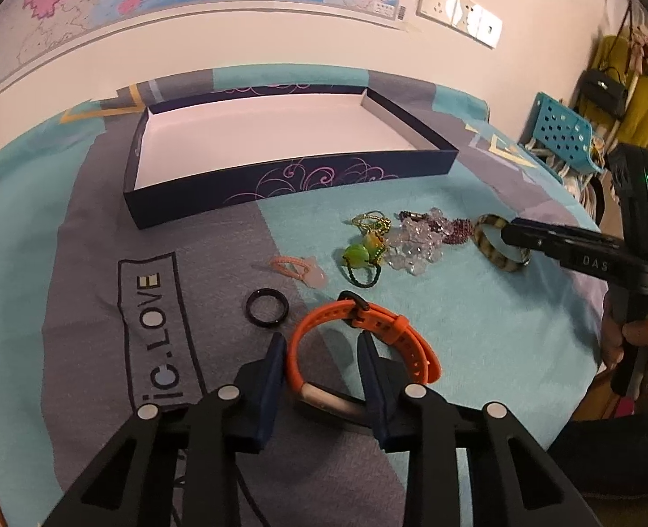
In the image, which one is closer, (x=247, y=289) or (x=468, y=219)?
(x=247, y=289)

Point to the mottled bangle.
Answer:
[492,252]

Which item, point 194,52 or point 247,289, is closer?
point 247,289

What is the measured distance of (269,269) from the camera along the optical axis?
0.156 m

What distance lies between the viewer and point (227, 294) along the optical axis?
14.1cm

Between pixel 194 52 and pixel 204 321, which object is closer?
pixel 204 321

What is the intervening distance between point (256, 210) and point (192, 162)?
89 mm

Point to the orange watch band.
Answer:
[389, 324]

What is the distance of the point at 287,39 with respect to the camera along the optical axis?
1.008ft

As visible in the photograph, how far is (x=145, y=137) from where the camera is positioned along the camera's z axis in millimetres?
216

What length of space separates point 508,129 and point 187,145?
0.877 meters

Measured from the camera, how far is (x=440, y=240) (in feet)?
0.607

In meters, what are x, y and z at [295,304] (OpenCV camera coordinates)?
(-0.015, 0.022, 0.144)

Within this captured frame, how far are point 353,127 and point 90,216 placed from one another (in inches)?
11.25

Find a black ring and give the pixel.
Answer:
[268, 308]

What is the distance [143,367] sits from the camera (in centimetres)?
10.5

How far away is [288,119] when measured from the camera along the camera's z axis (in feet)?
0.925

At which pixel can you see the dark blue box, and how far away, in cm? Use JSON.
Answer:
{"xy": [299, 185], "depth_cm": 19.7}

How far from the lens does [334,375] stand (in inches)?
4.85

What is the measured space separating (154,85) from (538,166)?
0.651 meters

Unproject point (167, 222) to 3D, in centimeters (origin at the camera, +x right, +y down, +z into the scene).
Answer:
(-10.7, -2.8, 16.5)
